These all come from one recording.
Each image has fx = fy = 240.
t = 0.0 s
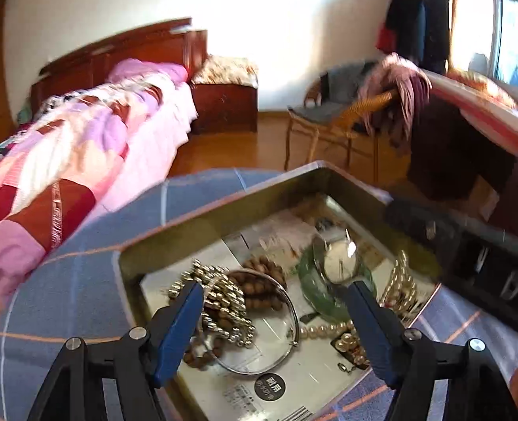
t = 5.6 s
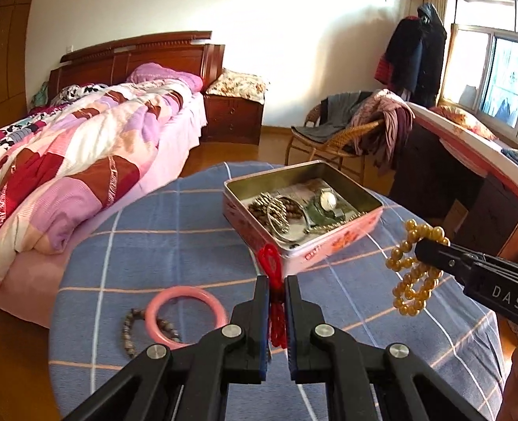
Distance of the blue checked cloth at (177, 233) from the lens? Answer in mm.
316 mm
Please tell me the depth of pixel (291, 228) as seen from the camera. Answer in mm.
349 mm
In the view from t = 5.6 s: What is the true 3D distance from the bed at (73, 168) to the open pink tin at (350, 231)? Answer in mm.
790 mm
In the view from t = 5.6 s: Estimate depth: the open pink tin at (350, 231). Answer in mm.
311 mm
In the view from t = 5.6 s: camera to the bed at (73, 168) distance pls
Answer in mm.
603 mm
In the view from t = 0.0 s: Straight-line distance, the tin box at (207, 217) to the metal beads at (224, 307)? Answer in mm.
73 mm
